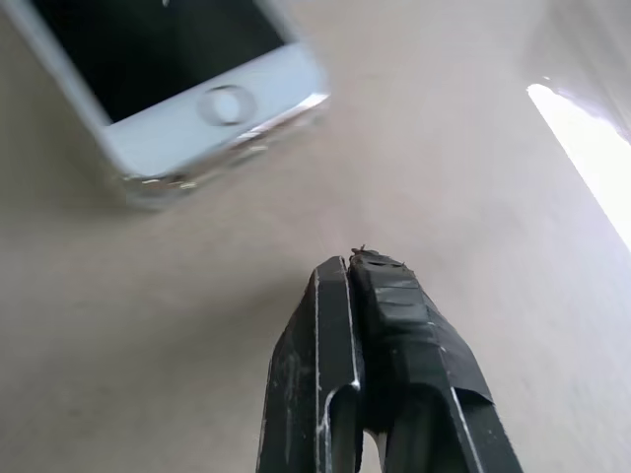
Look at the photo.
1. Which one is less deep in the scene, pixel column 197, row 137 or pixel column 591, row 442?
pixel column 197, row 137
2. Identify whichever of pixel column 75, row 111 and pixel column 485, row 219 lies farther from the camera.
pixel column 485, row 219
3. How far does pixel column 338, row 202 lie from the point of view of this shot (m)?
0.112
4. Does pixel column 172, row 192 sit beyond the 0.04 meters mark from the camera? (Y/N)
Y
